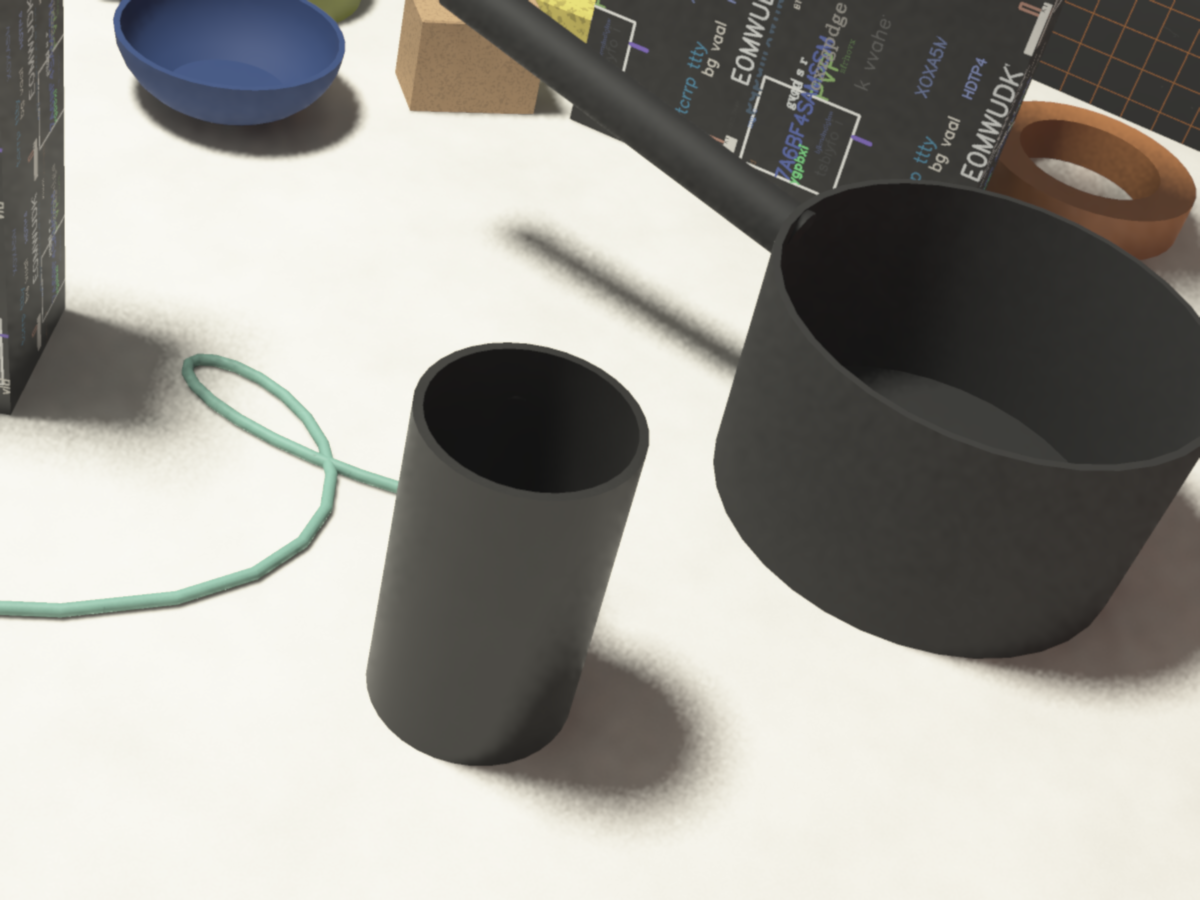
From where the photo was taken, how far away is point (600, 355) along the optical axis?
2.232 feet

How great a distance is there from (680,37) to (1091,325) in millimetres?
242

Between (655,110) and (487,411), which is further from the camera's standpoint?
(655,110)

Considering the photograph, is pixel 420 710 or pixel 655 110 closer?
pixel 420 710

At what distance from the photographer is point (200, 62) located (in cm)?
78.2

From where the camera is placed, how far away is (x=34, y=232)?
0.567 meters

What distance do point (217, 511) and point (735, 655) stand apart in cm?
18.6

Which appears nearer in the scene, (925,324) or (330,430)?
(330,430)

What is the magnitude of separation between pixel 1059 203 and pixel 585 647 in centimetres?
43.0

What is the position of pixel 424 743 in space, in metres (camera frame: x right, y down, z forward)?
(-0.054, 0.090, 0.506)

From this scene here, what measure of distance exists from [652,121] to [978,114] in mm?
182

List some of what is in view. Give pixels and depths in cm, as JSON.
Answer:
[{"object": "mug", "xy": [498, 552], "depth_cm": 44.9}]

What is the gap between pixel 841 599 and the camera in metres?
0.586

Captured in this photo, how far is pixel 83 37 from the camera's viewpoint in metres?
0.785

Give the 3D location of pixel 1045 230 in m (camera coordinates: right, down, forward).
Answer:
(0.178, -0.088, 0.655)

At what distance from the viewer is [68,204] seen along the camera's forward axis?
0.683 m

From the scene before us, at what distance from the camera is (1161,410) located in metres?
0.630

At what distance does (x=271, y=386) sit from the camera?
61.7cm
